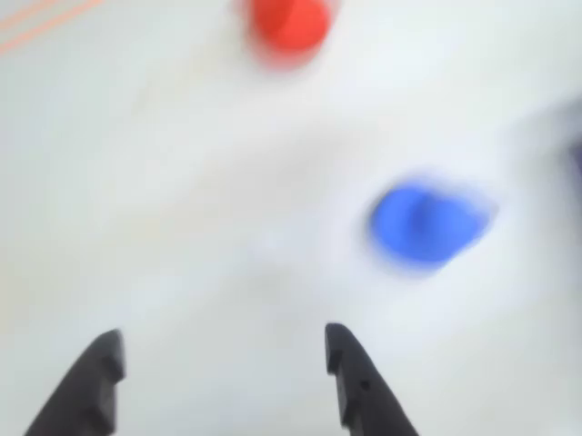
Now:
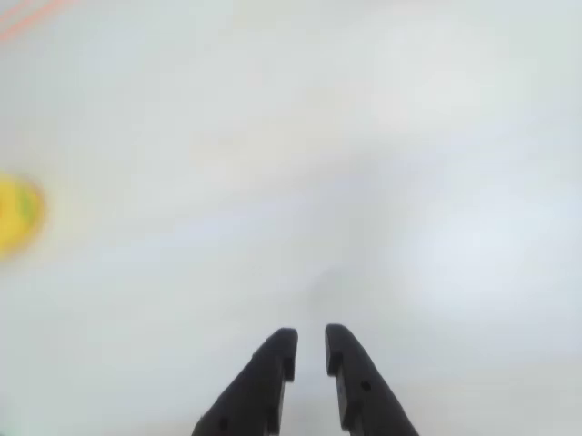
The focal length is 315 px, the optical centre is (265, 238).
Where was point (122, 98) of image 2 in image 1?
[35, 193]
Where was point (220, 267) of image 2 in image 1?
[144, 362]
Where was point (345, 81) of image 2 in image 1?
[240, 190]
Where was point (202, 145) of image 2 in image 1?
[120, 244]
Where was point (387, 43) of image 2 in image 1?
[271, 159]
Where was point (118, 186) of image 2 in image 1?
[37, 286]
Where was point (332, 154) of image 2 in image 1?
[234, 255]
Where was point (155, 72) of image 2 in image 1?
[69, 167]
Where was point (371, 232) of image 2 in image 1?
[266, 322]
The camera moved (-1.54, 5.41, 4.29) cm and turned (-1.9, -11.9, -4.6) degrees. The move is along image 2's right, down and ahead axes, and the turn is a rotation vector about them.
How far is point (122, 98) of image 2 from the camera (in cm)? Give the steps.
In image 1: (35, 193)
Lens distortion: small
With the camera's turn undone = (35, 193) rotated by (1.9, 11.9, 4.6) degrees = (126, 174)
Disparity in y = 174 - 98 = 76 px
Pixels from centre = 174 - 238 = -64 px
Depth = (focal length · move down - pixels from centre · move ahead) / disparity = (315 · 5.41 - (-64) · 4.29) / 76 = (1704.15 - (-274.56)) / 76 = 1978.71 / 76 = 26.0 cm
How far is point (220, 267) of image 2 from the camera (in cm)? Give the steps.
In image 1: (144, 362)
Lens distortion: small
With the camera's turn undone = (144, 362) rotated by (1.9, 11.9, 4.6) degrees = (207, 337)
Disparity in y = 337 - 267 = 70 px
Pixels from centre = 337 - 238 = 99 px
Depth = (focal length · move down - pixels from centre · move ahead) / disparity = (315 · 5.41 - 99 · 4.29) / 70 = (1704.15 - 424.71) / 70 = 1279.44 / 70 = 18.3 cm
